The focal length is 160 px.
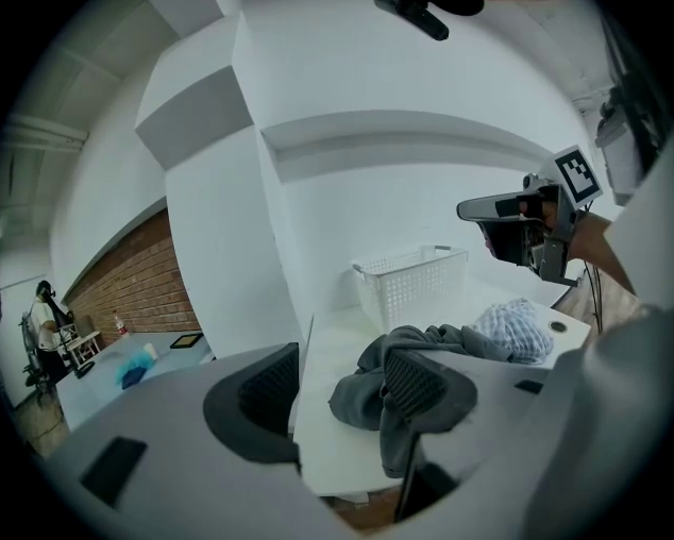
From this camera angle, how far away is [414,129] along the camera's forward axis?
49.9cm

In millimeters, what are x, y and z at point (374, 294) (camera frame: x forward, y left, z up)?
(419, -100, -67)

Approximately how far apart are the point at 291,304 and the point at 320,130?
1.993 feet

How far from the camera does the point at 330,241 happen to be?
24.37 inches

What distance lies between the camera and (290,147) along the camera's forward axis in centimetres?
53.0

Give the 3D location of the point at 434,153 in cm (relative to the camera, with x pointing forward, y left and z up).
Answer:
(55.4, -43.4, 51.9)

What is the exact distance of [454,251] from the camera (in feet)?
1.546

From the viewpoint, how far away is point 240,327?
0.481 m

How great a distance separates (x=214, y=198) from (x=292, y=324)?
46.2 cm

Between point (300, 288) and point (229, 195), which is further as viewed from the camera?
point (300, 288)

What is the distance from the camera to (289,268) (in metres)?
0.502

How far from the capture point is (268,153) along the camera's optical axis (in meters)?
0.448

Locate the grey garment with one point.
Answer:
[361,399]

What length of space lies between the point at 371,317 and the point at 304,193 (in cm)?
51.4

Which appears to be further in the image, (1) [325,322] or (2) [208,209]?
(1) [325,322]

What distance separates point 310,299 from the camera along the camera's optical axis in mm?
662

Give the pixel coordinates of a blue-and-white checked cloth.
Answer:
(512,330)

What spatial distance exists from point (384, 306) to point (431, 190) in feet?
1.830

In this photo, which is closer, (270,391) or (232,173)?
(270,391)
